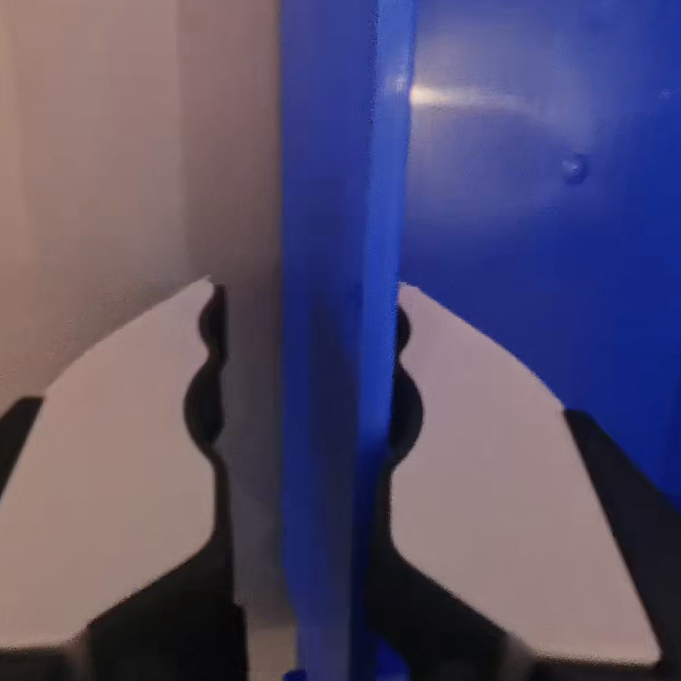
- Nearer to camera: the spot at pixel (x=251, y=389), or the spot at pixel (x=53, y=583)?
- That would be the spot at pixel (x=53, y=583).
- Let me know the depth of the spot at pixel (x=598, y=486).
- I'd say 8.2 cm.
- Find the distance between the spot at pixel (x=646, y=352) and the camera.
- Looks like 23.5 cm.
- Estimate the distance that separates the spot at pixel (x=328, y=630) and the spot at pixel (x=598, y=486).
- Around 7.3 cm.
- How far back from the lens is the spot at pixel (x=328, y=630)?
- Estimated at 13.1 cm.
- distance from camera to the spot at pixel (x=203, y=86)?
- About 15.8 cm.
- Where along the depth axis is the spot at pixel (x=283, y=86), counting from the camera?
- Maybe 15.5 cm.
